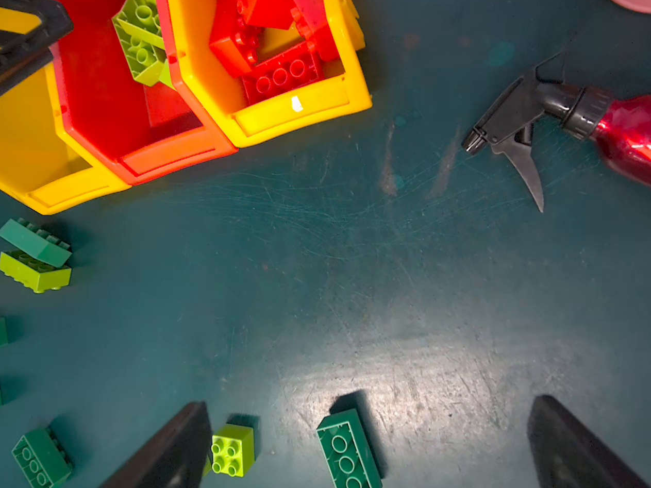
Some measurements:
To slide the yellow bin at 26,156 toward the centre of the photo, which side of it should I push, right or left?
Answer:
left
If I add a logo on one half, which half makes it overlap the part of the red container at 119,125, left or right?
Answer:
left
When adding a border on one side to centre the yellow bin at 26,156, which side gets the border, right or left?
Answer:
left
